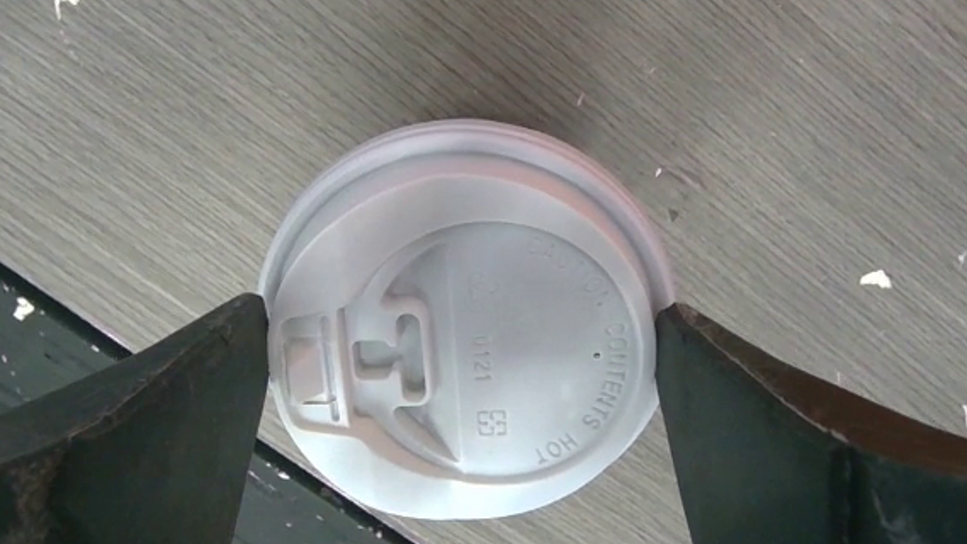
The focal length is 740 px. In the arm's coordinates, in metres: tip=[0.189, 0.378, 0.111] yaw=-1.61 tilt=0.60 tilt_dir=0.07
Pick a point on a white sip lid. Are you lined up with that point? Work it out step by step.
White sip lid: at (466, 286)
Where the gripper would land if it went straight down: (460, 317)
Error right in the image ≈ 0.002 m
Error up in the image ≈ 0.008 m
Image right, in the arm's axes = (cos(yaw), sin(yaw)) = (cos(-1.61), sin(-1.61)) = (-0.039, -0.999)
Image up, in the arm's axes = (-sin(yaw), cos(yaw)) = (0.999, -0.039)
Move = error right · image right + error up · image up = 0.002 · (-0.039, -0.999) + 0.008 · (0.999, -0.039) = (0.008, -0.002) m
Target = tip + move = (0.189, 0.378) + (0.008, -0.002) = (0.197, 0.376) m
Length of the move = √(0.008² + (-0.002)²) = 0.008 m
Lined up (within 0.02 m)? 0.008 < 0.02, so yes
